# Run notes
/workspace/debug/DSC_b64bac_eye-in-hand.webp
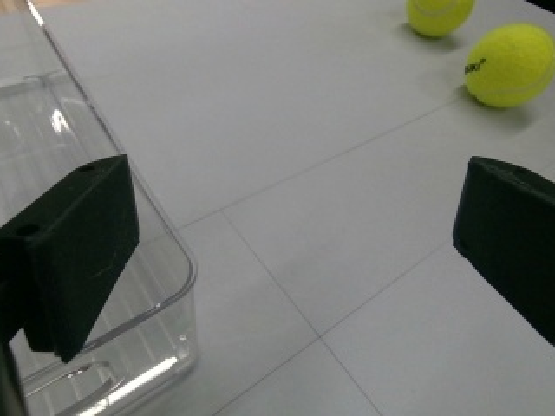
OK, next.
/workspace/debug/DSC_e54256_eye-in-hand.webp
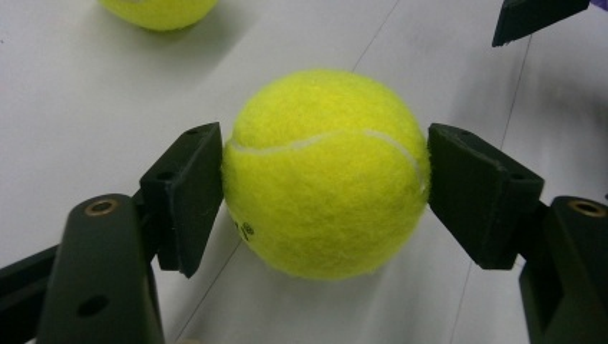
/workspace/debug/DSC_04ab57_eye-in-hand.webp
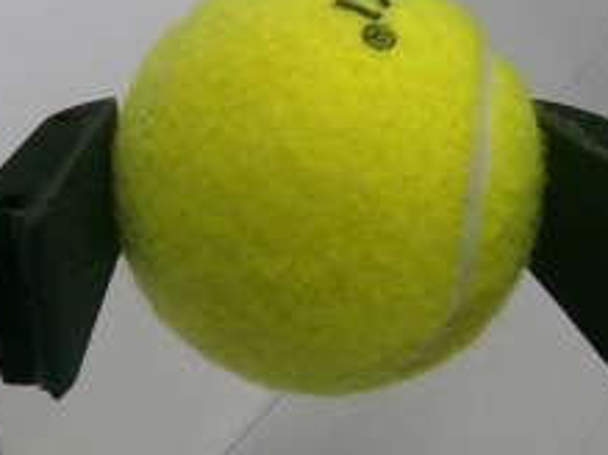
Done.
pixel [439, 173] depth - 2.5 inches
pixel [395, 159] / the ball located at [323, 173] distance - 0.3 inches
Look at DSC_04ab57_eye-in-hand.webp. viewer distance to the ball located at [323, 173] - 2.4 inches
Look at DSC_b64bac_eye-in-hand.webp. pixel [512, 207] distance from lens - 3.1 inches
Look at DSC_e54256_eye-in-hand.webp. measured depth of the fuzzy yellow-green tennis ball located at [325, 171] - 2.6 inches
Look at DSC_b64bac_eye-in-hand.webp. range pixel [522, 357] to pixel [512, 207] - 6.0 inches
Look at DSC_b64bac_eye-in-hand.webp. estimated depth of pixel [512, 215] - 3.1 inches
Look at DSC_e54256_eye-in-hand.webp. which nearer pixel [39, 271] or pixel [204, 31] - pixel [39, 271]
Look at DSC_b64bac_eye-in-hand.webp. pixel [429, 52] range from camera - 15.3 inches
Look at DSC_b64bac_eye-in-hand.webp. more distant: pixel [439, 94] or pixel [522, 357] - pixel [439, 94]
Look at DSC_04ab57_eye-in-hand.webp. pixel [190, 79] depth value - 2.6 inches
